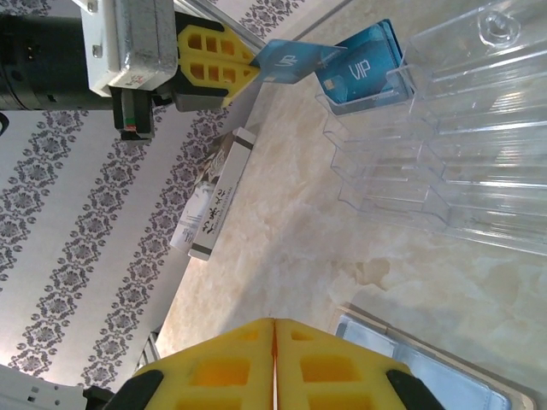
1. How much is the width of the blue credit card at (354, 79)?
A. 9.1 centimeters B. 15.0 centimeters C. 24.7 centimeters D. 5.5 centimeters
D.
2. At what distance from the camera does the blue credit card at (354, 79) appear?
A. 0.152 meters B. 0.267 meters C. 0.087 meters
B.
